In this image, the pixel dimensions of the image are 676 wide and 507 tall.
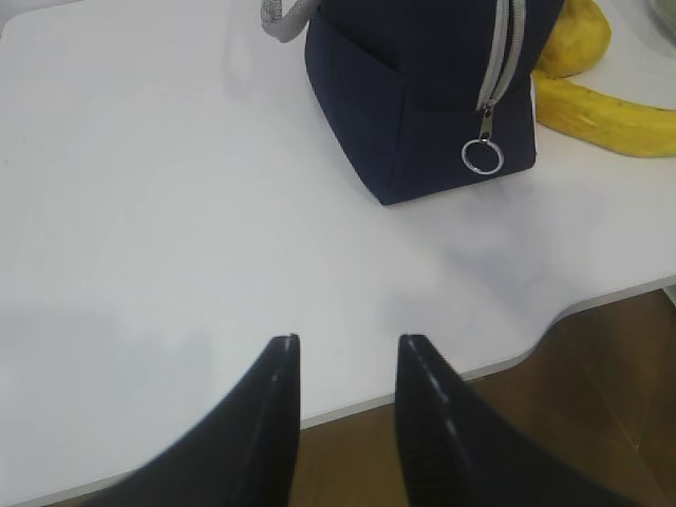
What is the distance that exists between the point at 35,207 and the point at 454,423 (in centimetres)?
48.5

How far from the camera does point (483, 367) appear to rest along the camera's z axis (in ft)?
1.150

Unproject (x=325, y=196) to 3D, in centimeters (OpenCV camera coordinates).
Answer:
(-1.0, -3.4, 44.9)

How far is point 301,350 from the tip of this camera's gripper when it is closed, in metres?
0.253

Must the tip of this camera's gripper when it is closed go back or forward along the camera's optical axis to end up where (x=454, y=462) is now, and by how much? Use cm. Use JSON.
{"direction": "back", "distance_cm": 4.9}

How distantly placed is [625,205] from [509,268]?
11.5 cm

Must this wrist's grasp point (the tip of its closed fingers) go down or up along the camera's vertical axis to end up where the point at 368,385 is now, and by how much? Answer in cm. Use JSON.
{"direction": "down", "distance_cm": 6.4}

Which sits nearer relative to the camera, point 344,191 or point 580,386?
point 344,191

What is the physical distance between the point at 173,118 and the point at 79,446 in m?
0.315

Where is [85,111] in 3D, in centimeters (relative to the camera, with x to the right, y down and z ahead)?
(-26.1, -12.9, 54.2)

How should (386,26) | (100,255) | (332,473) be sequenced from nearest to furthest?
1. (386,26)
2. (100,255)
3. (332,473)

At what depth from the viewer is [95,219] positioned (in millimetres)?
453

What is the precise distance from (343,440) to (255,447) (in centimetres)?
82.9

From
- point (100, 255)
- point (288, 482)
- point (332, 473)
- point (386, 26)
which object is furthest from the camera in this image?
point (332, 473)

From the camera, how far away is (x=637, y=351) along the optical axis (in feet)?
3.528

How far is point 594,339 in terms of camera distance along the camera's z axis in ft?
3.598

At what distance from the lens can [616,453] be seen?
0.964m

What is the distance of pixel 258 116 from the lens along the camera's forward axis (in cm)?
51.8

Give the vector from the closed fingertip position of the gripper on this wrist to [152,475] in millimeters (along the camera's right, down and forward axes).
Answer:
(-26, -5, -53)

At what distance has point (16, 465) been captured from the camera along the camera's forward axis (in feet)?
1.098

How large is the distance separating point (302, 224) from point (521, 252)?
0.175 m

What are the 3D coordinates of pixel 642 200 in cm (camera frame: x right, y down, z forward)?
(24.5, -2.9, 42.1)

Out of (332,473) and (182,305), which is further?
(332,473)

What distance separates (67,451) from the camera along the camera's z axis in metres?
0.338

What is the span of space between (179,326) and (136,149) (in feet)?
0.675

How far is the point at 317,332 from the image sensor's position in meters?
0.374
